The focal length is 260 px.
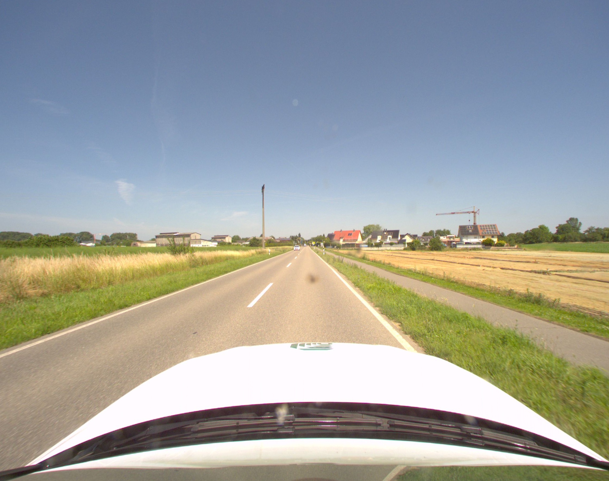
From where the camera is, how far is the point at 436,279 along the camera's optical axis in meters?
14.5

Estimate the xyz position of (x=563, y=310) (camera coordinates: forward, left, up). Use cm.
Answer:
(756, -772, -206)

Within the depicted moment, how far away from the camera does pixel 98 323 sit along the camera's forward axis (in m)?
5.42

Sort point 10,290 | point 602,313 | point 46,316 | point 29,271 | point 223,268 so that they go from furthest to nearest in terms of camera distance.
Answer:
point 223,268 > point 29,271 > point 10,290 > point 602,313 > point 46,316

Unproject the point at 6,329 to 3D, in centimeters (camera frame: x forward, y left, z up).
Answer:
(474, 540, -160)

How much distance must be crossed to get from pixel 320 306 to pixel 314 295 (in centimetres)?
138

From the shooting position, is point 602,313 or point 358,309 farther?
point 602,313

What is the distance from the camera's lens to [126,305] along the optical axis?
22.8 feet

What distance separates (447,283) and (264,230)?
35.6m

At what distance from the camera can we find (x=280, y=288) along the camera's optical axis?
30.3ft

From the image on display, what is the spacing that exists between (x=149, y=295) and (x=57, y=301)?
7.00 ft

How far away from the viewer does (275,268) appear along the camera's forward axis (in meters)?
16.9

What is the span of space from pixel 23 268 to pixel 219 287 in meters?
7.57

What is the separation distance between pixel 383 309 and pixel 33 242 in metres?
52.5

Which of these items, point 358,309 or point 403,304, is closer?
point 403,304

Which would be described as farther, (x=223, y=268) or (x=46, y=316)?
(x=223, y=268)

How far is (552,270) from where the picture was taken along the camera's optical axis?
21.4 m

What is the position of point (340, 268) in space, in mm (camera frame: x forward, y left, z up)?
(15373, -2165, -1672)

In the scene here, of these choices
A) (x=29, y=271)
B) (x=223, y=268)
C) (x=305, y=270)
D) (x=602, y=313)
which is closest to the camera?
(x=602, y=313)

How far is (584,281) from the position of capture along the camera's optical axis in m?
14.6

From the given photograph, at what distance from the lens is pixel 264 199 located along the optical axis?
45266 millimetres

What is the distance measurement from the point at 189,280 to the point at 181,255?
725 cm

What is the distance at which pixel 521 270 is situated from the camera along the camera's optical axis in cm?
2123
